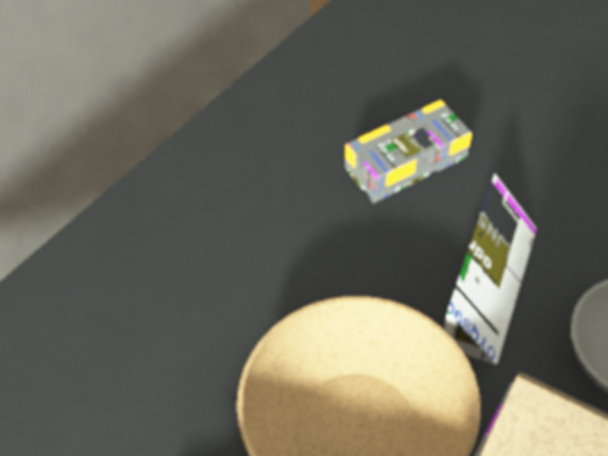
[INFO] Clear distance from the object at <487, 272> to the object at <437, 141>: 5cm
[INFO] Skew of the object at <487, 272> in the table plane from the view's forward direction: 22°
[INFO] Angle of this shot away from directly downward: 36°
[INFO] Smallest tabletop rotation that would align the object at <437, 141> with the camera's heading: 60°
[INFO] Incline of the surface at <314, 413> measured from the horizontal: 0°
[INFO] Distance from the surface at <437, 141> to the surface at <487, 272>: 12cm
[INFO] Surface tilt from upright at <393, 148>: 90°
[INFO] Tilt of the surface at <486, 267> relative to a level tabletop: 49°
